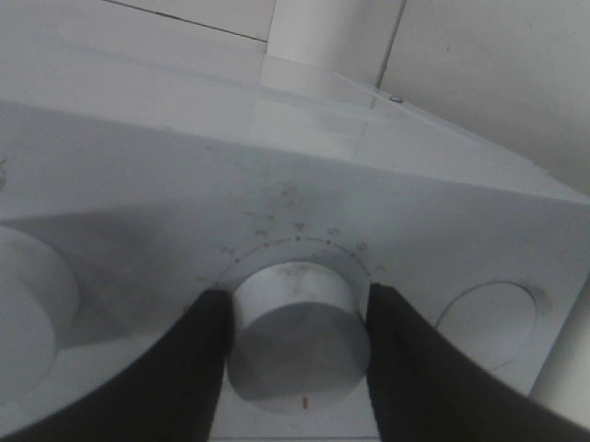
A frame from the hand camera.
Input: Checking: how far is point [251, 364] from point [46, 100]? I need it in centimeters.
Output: Around 7.5 centimeters.
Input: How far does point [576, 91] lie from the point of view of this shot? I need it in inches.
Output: Around 7.2 inches.
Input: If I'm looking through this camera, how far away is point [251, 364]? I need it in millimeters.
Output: Around 109 millimeters.
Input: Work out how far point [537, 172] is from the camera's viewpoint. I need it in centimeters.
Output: Around 16.2 centimeters.
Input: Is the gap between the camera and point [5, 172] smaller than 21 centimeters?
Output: Yes.
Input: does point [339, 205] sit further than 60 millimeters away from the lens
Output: Yes.
